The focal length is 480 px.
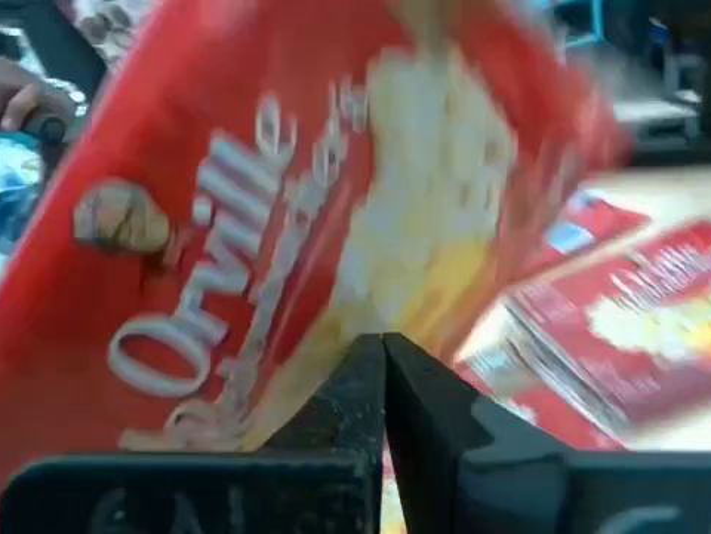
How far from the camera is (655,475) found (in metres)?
0.04

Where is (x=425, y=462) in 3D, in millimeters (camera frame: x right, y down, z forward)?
(10, 29, 71)

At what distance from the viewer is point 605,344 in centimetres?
24.3

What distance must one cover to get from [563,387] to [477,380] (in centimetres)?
4.0

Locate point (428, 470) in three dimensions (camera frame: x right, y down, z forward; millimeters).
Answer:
(11, 30, 70)

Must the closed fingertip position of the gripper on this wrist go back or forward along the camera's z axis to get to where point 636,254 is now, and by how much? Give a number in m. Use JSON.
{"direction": "forward", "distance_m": 0.192}

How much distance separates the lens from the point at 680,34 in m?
0.35

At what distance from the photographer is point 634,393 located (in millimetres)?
216

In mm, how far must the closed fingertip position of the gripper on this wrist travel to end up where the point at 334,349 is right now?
18

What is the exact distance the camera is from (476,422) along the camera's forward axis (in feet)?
0.21

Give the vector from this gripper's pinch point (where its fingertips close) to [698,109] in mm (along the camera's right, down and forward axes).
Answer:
(263, -143, 276)

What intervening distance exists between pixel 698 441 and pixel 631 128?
31.8 cm

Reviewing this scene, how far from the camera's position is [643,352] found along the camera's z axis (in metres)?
0.23

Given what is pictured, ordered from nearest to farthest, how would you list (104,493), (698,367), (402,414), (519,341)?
(104,493) → (402,414) → (698,367) → (519,341)

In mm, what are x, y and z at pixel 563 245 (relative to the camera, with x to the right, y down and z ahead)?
(144, -15, 338)

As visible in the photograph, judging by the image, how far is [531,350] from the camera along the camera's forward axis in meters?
0.26

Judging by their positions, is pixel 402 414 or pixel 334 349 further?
pixel 334 349

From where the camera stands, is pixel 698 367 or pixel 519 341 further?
pixel 519 341

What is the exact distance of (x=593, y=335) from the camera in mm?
251

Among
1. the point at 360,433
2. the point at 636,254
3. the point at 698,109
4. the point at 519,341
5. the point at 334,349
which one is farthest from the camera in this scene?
the point at 698,109

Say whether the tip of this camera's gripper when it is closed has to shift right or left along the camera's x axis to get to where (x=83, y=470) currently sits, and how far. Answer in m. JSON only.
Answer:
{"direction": "left", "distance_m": 0.024}

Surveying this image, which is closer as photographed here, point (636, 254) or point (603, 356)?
point (603, 356)

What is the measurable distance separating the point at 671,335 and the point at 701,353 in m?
0.02

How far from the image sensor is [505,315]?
29.7 centimetres

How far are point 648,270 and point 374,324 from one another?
228 mm

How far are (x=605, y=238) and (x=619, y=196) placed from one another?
7.0 centimetres

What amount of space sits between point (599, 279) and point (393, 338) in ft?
0.77
